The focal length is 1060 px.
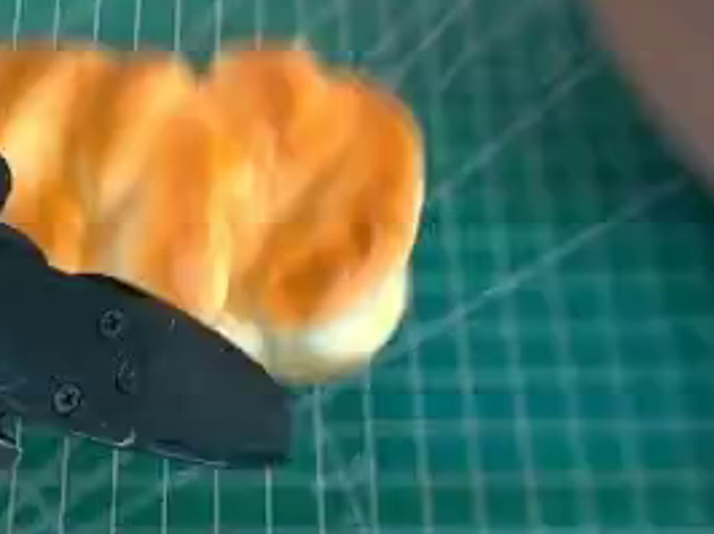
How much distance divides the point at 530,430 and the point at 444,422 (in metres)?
0.016

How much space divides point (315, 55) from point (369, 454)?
0.288 feet

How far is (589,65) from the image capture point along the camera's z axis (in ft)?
0.778

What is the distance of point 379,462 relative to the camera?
0.203 meters

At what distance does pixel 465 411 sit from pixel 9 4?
5.36 inches

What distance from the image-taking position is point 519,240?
221 millimetres

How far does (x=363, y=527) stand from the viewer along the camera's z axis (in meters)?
0.198

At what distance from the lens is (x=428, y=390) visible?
20.8cm

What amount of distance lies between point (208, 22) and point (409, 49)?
0.046 metres

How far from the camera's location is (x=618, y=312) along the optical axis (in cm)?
21.7

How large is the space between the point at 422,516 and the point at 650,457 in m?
0.043

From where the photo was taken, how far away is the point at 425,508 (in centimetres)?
20.0

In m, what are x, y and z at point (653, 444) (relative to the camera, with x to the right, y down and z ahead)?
(0.053, 0.032, 0.208)

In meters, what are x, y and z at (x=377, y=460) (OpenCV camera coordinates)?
(0.003, 0.035, 0.203)

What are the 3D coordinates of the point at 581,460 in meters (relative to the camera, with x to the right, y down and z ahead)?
(0.040, 0.035, 0.206)

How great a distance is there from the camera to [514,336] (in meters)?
0.213

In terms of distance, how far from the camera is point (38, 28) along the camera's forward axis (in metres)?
0.232
